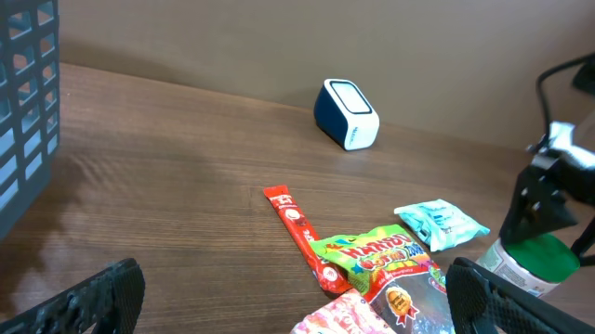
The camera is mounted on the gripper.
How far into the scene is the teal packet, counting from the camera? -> approximately 15.5 inches
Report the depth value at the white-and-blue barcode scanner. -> approximately 20.4 inches
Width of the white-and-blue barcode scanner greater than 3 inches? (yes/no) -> yes
